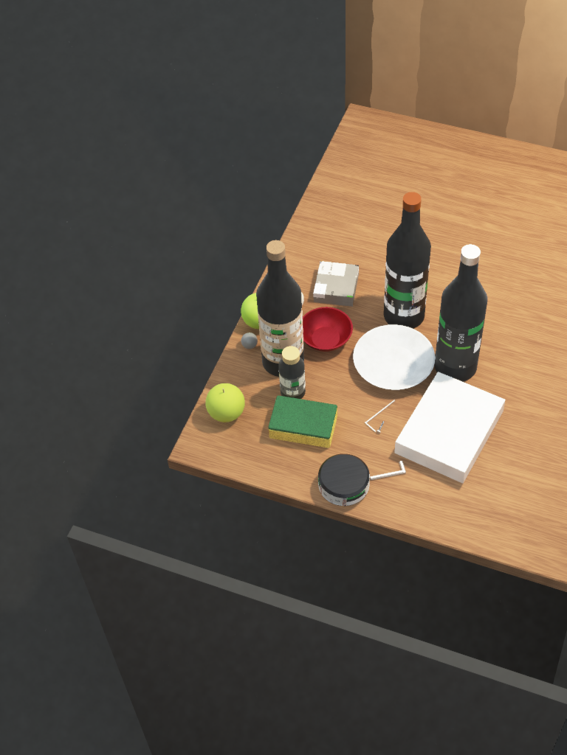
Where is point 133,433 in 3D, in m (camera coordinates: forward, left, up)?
(3.184, 0.406, -0.150)

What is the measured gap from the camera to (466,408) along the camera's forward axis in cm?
200.7

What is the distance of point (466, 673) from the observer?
1.57 metres

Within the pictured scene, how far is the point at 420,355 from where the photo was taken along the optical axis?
2.11 m

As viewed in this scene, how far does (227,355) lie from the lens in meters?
2.14

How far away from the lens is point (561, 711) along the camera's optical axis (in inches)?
61.31

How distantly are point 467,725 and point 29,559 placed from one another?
155.2 cm

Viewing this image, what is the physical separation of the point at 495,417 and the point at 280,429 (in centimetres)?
36.4

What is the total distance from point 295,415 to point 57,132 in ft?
7.28

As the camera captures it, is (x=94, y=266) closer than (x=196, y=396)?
No

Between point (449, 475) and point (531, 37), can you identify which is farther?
point (531, 37)

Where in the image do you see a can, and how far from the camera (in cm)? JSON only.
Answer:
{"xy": [343, 479], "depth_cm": 193.5}

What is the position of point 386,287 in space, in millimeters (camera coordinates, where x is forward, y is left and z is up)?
(2102, -184, 160)

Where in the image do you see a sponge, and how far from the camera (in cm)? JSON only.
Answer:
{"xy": [303, 421], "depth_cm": 200.7}

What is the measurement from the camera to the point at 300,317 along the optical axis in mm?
2009

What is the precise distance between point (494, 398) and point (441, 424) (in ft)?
0.35

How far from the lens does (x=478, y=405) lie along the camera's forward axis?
201.0cm

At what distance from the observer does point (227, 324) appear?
3.39 meters

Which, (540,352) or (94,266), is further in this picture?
(94,266)
